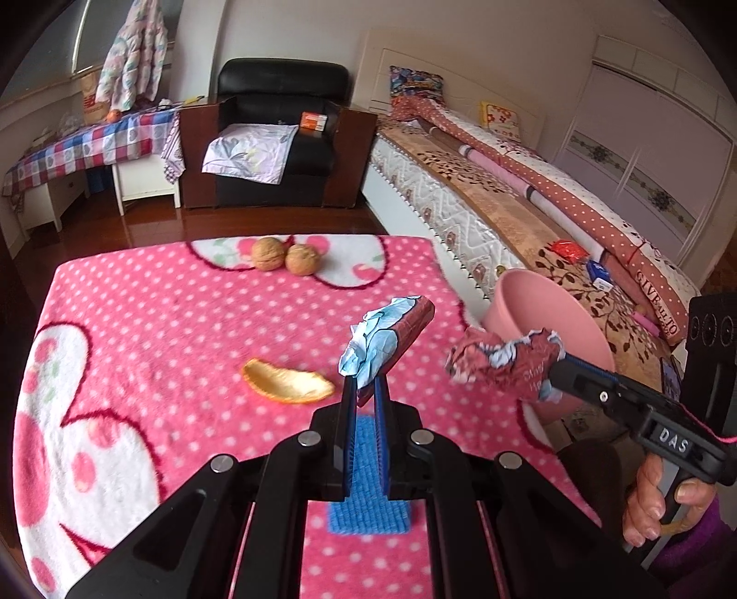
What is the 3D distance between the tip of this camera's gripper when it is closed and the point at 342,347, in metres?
0.127

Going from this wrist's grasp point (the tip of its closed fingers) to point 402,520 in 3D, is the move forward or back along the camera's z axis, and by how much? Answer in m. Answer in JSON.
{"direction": "forward", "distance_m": 0.022}

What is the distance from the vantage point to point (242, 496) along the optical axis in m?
0.064

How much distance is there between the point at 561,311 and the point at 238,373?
18.62 inches

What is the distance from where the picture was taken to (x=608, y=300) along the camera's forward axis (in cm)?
45.9

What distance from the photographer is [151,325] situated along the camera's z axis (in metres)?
0.209

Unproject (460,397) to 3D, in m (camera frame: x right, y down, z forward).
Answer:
(0.087, 0.078, 0.246)

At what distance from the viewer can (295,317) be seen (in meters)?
0.264

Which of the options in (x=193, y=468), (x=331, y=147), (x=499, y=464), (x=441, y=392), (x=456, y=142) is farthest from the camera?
(x=331, y=147)

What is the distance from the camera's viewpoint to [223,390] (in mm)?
196

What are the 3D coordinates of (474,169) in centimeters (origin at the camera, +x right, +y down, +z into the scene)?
(39.4, -52.3, 88.7)

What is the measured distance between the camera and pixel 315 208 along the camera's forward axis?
139.5 centimetres

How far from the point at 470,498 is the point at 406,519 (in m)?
0.139

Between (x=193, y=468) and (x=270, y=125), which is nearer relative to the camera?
(x=193, y=468)

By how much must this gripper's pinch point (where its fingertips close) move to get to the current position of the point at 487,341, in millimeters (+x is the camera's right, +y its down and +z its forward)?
(72, -18, 26)

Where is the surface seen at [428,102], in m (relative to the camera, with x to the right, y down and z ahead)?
(0.337, -1.148, 1.218)

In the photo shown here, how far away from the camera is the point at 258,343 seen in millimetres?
234

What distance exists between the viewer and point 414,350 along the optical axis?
272mm

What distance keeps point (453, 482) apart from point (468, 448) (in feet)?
0.587

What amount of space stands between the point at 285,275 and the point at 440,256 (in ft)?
2.233

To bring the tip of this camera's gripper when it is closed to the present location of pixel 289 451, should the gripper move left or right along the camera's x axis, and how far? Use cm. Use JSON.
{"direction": "left", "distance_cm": 2.2}

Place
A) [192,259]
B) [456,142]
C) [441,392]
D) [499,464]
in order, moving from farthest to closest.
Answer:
[456,142], [192,259], [441,392], [499,464]

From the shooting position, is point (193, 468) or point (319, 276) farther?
point (319, 276)

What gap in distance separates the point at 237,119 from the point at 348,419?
1.727 metres

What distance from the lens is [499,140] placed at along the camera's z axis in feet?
2.948

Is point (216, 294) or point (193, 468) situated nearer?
point (193, 468)

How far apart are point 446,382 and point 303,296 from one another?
16.5 centimetres
